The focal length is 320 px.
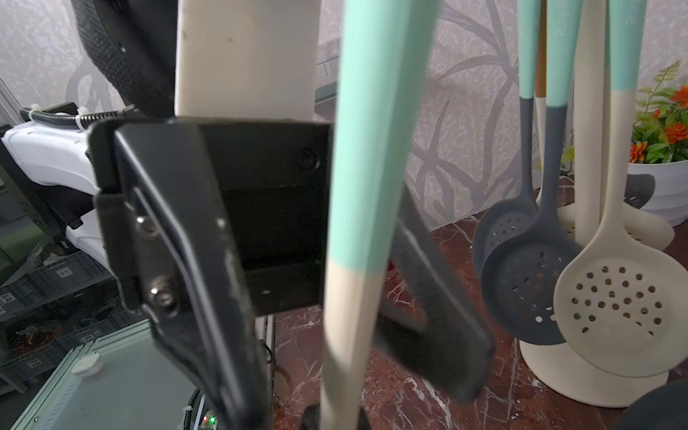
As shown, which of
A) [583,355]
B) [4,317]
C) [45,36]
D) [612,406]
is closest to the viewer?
[583,355]

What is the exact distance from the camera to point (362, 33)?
0.126 feet

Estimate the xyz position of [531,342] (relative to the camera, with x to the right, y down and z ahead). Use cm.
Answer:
(18.4, 11.8, 31.1)

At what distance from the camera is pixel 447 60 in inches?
26.40

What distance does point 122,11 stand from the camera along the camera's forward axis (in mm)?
140

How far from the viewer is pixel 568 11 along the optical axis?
0.230 meters

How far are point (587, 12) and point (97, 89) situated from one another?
72.3 cm

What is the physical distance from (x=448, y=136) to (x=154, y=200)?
73.4 centimetres

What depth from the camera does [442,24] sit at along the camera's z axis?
645 mm

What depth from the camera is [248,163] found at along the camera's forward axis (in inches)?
4.03

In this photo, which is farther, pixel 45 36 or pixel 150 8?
pixel 45 36

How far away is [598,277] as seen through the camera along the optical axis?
0.284 m

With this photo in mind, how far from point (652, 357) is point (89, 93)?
858 mm

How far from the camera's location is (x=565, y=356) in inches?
15.26

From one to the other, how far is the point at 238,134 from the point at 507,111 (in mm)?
762

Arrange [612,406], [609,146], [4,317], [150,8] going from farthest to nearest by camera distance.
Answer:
[4,317] > [612,406] > [609,146] > [150,8]

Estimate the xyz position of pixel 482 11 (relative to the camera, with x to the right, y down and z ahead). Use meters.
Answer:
(0.265, -0.362, 0.648)

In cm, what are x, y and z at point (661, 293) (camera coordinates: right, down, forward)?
(26.6, 6.2, 27.2)

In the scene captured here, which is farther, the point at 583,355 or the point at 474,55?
the point at 474,55

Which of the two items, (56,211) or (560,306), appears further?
(56,211)

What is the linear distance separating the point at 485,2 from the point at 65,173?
720 millimetres

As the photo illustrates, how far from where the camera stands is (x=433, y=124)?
714 mm

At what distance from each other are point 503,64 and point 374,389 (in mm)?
644
